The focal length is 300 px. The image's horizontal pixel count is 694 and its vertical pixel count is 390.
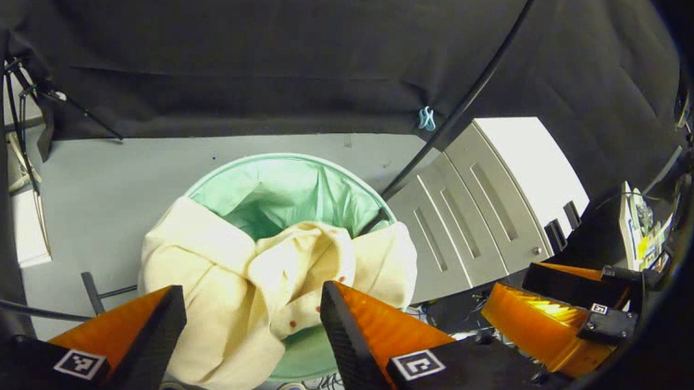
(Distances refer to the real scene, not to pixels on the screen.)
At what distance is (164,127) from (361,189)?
2.536 feet

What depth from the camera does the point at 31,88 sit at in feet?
1.302

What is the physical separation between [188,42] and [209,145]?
0.460 m

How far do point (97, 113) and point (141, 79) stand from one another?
22.4 cm

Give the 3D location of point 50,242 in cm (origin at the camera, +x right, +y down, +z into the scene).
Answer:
(-82.4, 20.3, 52.4)

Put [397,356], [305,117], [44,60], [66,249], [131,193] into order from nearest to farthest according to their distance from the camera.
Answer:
[397,356] < [44,60] < [66,249] < [131,193] < [305,117]

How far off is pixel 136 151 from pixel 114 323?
989 millimetres

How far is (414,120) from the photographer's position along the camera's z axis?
131.7 centimetres

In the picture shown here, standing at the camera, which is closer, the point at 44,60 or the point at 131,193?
the point at 44,60

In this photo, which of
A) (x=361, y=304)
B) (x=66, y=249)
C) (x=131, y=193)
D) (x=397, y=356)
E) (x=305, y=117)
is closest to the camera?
(x=397, y=356)

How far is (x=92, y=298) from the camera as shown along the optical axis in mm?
521

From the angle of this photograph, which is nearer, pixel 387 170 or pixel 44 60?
pixel 44 60

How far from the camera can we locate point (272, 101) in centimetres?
92.8

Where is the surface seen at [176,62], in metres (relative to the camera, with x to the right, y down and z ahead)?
(-0.456, -0.423, 0.643)

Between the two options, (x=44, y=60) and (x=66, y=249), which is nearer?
(x=44, y=60)

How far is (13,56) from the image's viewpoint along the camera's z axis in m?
0.274

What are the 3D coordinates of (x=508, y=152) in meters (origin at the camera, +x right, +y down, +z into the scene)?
(0.388, -0.092, 0.615)

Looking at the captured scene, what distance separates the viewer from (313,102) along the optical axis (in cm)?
99.8

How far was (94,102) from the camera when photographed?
617mm

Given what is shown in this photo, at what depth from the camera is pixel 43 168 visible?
595 millimetres

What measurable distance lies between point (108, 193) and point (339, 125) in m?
0.910

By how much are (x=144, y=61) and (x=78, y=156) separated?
477mm

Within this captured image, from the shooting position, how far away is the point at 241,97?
866 millimetres
